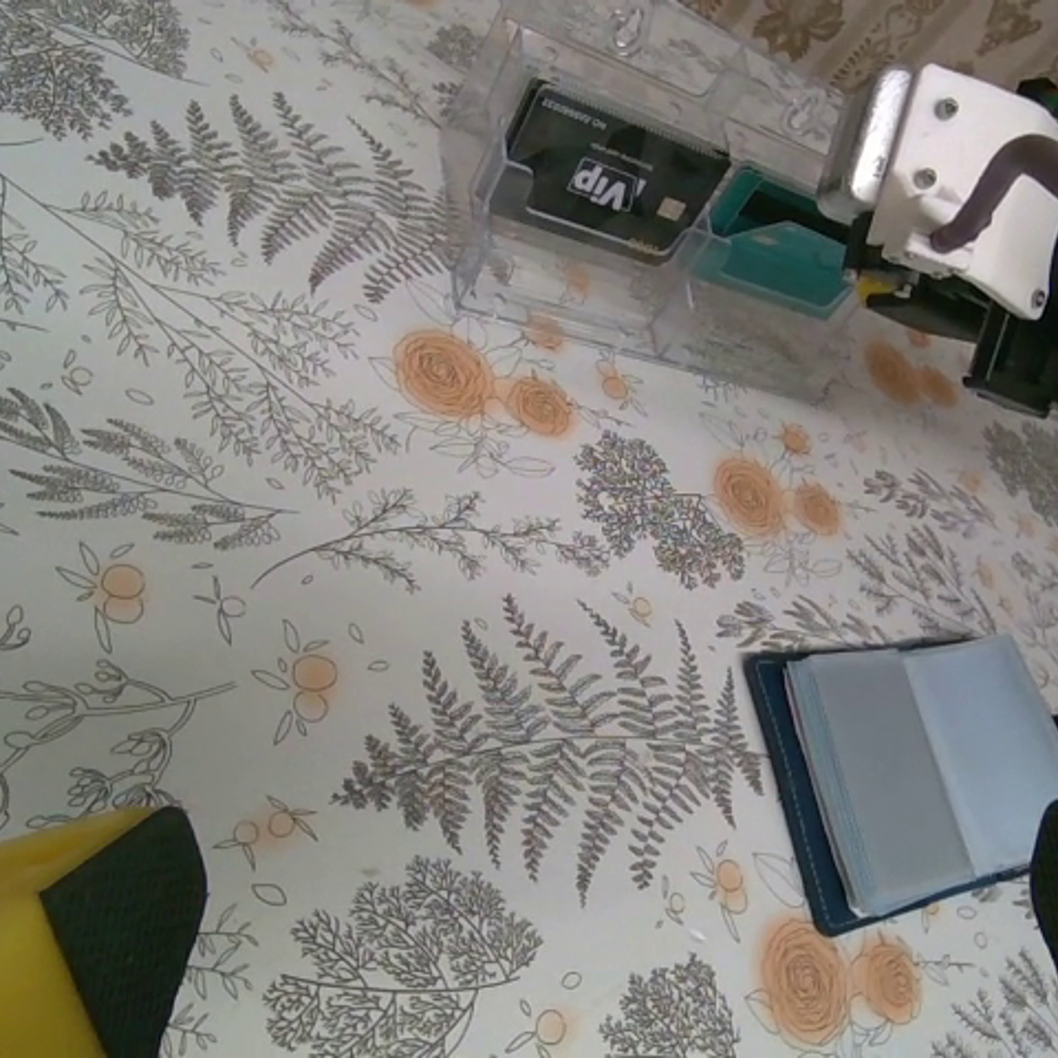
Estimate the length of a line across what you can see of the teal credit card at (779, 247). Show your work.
True size: about 4.8 cm
Edges: (763, 299), (798, 192)
Size in the image = sqrt((798 - 763)^2 + (299 - 192)^2) = 113 px
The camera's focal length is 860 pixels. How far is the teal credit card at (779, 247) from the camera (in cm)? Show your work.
Depth = focal length * true size / size in the image = 860 * 4.8 / 113 = 36.5 cm
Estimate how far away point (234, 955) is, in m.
0.211
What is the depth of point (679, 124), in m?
0.329
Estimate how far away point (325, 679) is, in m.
0.253
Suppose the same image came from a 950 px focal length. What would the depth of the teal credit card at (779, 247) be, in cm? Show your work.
Depth = focal length * true size / size in the image = 950 * 4.8 / 113 = 40.4 cm
